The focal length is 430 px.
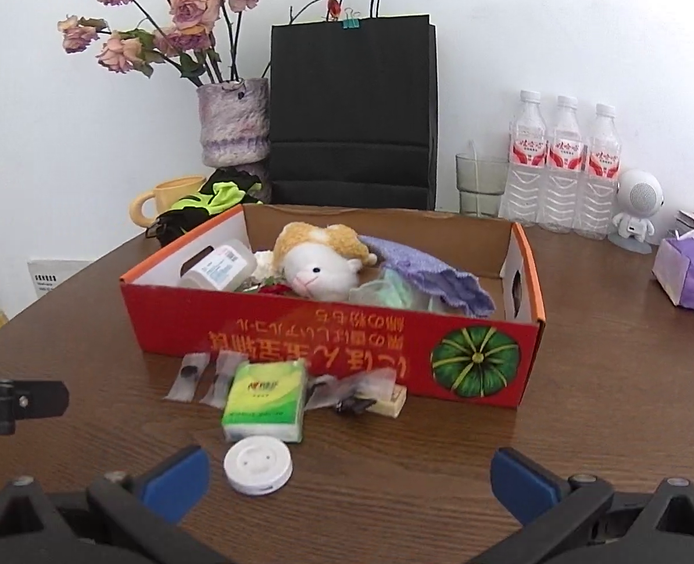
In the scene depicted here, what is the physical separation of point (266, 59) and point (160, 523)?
0.804 m

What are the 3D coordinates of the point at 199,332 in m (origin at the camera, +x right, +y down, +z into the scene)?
(-0.115, 0.037, 0.324)

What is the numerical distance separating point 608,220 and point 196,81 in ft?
2.348

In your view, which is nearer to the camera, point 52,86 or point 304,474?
point 304,474

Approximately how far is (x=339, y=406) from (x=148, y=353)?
0.193 m

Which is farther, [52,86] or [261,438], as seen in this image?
[52,86]

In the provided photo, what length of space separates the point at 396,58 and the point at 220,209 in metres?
0.331

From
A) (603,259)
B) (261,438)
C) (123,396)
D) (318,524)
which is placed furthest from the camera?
(603,259)

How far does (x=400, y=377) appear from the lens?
291 millimetres

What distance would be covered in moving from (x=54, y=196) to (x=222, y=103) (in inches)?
27.99

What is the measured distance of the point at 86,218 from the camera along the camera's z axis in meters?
1.000

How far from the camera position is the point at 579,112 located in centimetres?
59.6

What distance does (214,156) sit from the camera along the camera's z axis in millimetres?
686

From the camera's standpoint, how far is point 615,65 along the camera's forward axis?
1.798ft

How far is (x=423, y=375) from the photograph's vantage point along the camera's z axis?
0.937 feet

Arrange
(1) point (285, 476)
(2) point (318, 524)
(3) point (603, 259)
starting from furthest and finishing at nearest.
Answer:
(3) point (603, 259) > (1) point (285, 476) > (2) point (318, 524)

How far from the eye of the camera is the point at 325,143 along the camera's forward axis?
2.111 feet

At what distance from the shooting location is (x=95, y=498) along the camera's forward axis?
0.068m

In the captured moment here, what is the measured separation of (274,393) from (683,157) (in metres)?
0.755

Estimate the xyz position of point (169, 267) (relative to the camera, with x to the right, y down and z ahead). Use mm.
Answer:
(-170, -18, 393)

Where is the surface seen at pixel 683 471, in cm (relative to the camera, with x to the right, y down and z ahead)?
(23.1, 11.8, 20.7)

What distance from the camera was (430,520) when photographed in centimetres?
20.3

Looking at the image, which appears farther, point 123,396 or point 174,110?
point 174,110
